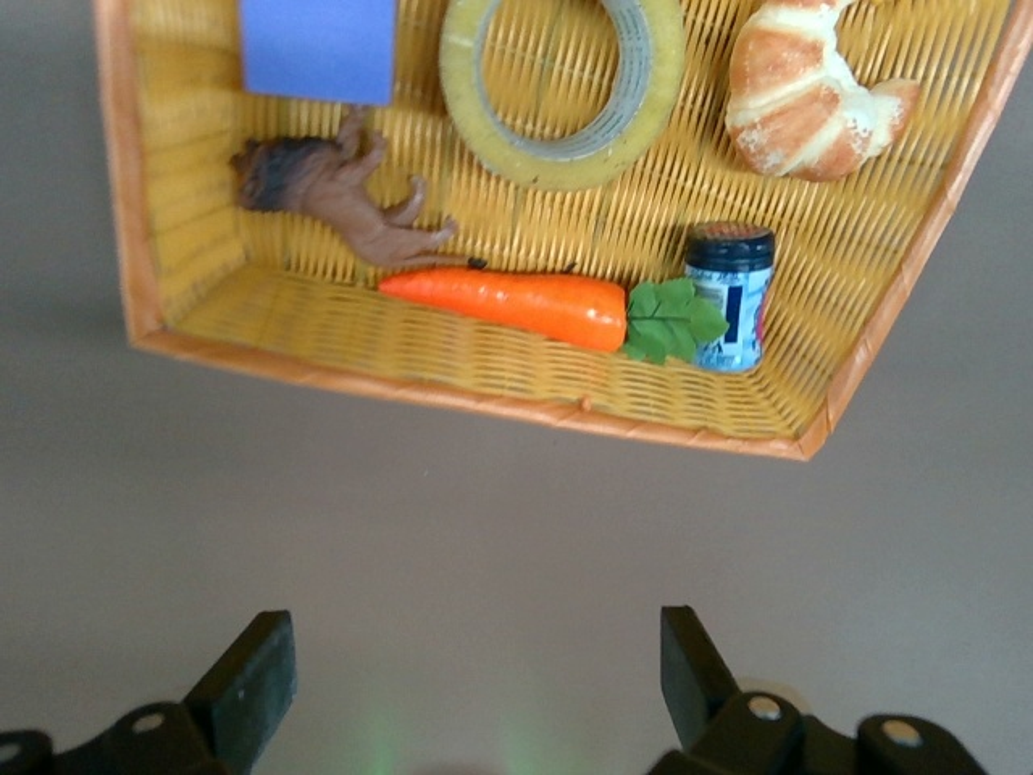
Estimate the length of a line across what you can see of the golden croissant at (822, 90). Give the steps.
True span ≈ 9.5 cm
Opposite edges: (730, 90), (917, 90)
Span in the image = 917 - 730 = 187 px
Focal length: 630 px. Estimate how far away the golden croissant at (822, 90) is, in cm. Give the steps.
Distance = focal length * true span / span in the image = 630 * 9.5 / 187 = 32.0 cm
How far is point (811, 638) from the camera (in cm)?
55.5
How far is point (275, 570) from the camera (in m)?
0.449
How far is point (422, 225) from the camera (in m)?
0.353
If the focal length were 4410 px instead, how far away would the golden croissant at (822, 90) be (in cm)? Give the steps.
Distance = focal length * true span / span in the image = 4410 * 9.5 / 187 = 224.0 cm
